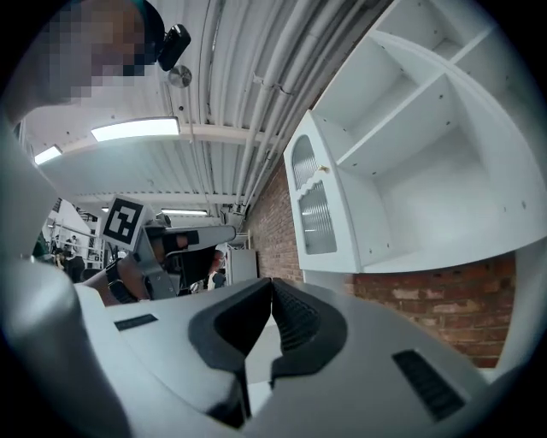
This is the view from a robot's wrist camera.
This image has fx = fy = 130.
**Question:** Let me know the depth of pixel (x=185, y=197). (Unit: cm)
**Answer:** The camera is 272.5 cm from pixel (x=185, y=197).

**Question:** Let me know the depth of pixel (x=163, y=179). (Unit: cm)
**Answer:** The camera is 211.4 cm from pixel (x=163, y=179).

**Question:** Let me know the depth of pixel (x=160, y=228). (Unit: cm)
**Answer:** The camera is 14.3 cm from pixel (x=160, y=228).

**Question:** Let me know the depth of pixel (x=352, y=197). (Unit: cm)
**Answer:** The camera is 35.8 cm from pixel (x=352, y=197).

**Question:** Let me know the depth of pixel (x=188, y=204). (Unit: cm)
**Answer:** The camera is 306.7 cm from pixel (x=188, y=204).

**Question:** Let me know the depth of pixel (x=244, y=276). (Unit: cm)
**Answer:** The camera is 223.1 cm from pixel (x=244, y=276).

